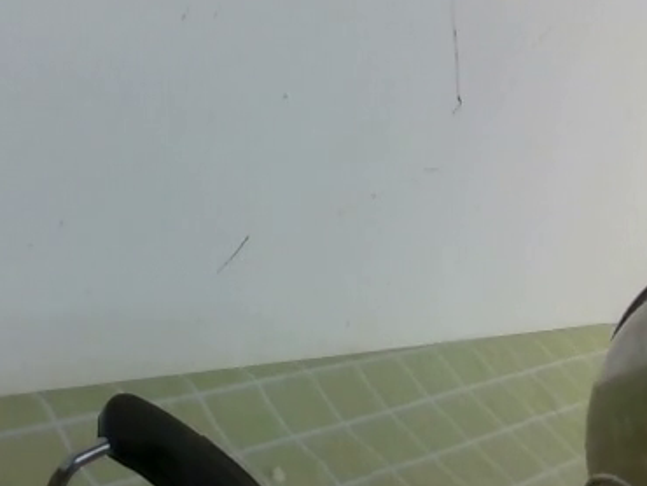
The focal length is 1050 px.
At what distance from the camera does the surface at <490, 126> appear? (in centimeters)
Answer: approximately 66.4 centimeters
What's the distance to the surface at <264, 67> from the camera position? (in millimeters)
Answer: approximately 509 millimeters
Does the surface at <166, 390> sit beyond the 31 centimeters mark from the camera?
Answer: yes
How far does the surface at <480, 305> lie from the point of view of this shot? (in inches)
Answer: approximately 31.2 inches
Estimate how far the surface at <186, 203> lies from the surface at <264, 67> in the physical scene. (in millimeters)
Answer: approximately 77 millimeters
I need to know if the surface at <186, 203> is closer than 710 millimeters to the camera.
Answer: yes
